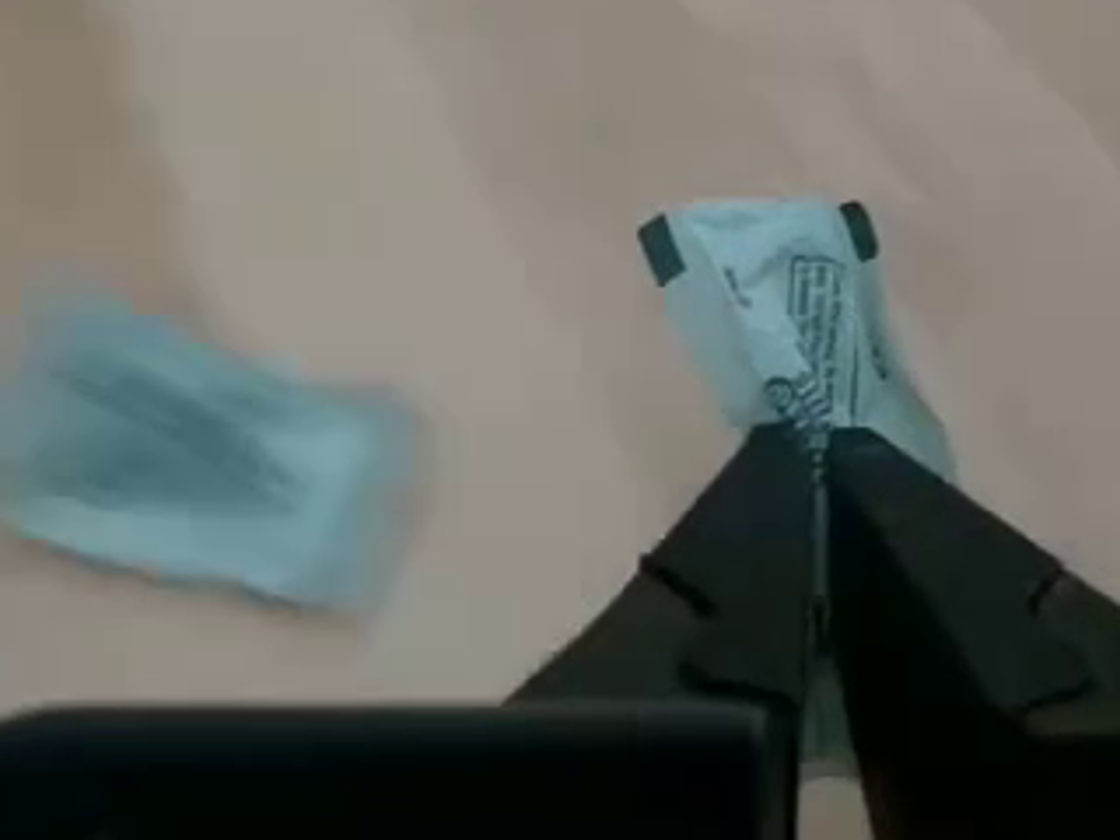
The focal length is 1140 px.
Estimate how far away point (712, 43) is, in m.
0.209
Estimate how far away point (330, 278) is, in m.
0.180
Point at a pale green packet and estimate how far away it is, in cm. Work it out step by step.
Location: (190, 467)
Opposite edges: (155, 573), (230, 355)
Size in pixels = sqrt((230 - 155)^2 + (573 - 355)^2) = 231 px
Actual size ≈ 3.3 cm
Distance = focal length * actual size / size in pixels = 1140 * 3.3 / 231 = 16.3 cm
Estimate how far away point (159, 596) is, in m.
0.151
